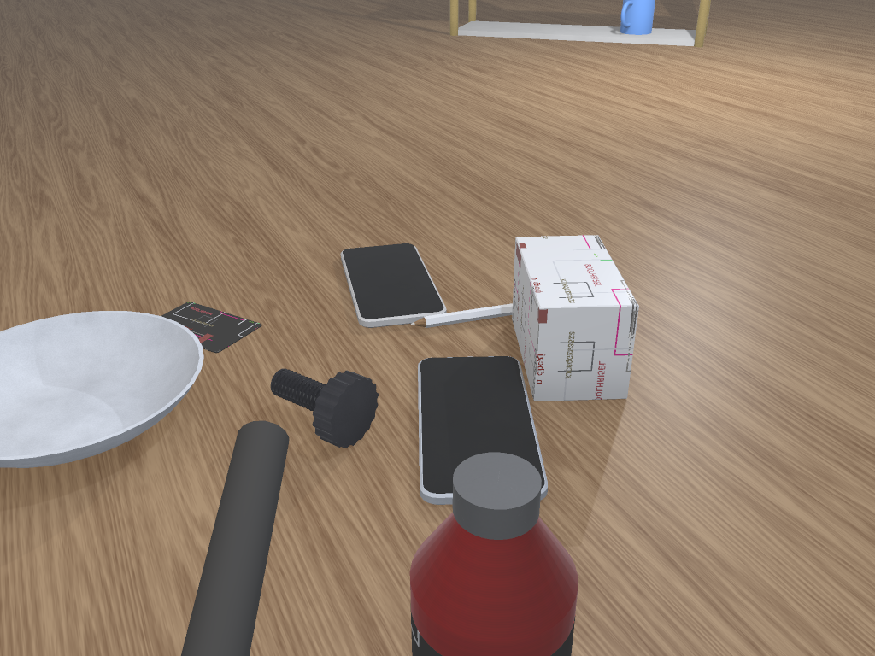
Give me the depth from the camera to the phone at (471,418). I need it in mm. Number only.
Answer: 535
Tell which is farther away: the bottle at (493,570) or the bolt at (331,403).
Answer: bolt
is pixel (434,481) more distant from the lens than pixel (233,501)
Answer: yes
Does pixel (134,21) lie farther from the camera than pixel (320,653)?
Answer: yes
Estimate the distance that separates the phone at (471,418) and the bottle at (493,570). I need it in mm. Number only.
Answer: 269
